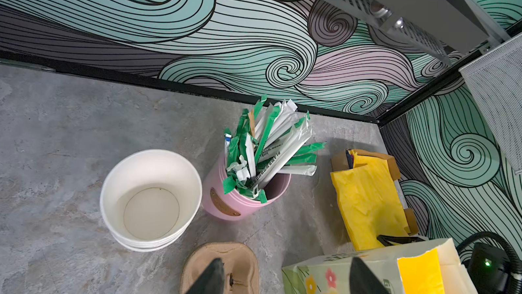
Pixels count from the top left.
Query: How far is the ribbed black hose from the tool's pointing line, up or down, in the wrist camera image?
Result: Down 23.7 cm.
Query: How far ahead of the fingertips, along the gripper's axis, is the ribbed black hose?
Result: 13.0 cm.
Query: lateral delta fingertips to the ribbed black hose
Result: Right 33.6 cm.
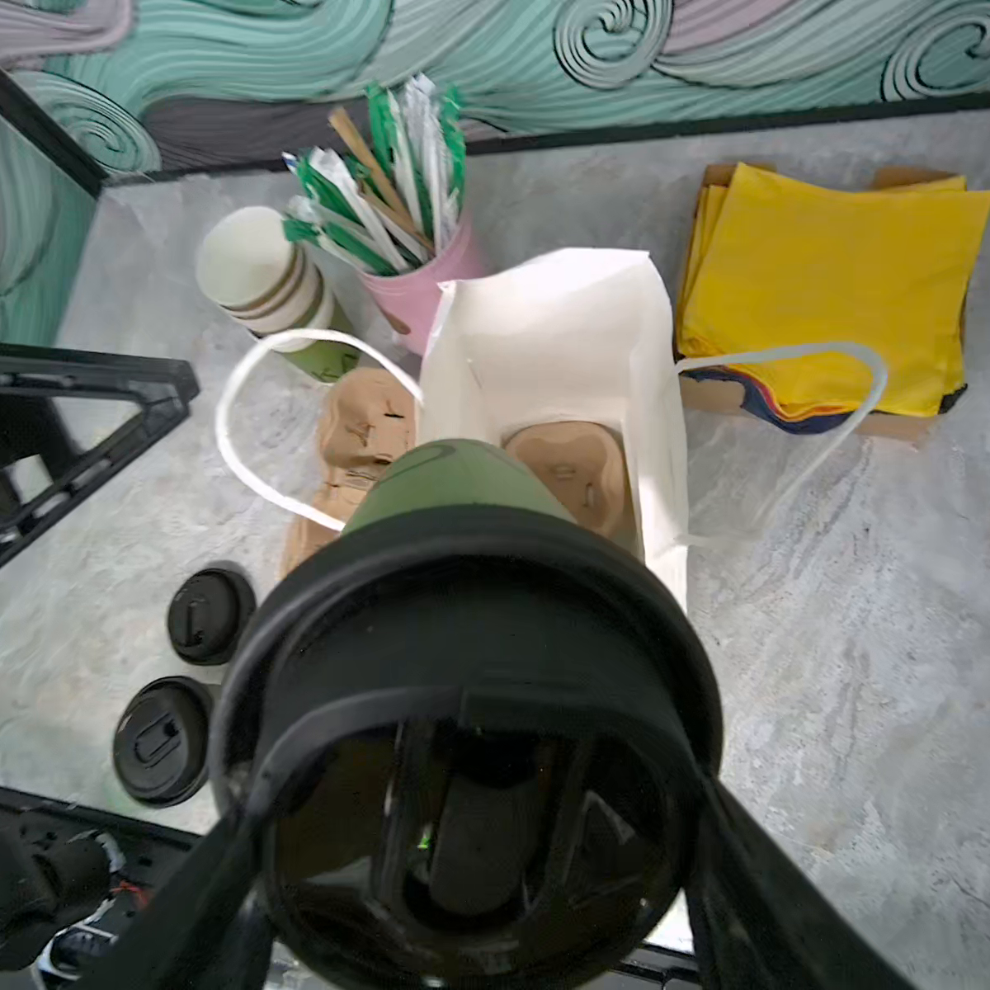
Query: How far ahead of the fingertips, along the gripper's axis, is the lid located at (158, 740)?
Result: 23.3 cm.
Query: lateral delta fingertips to the lid located at (158, 740)
Result: Left 23.9 cm.
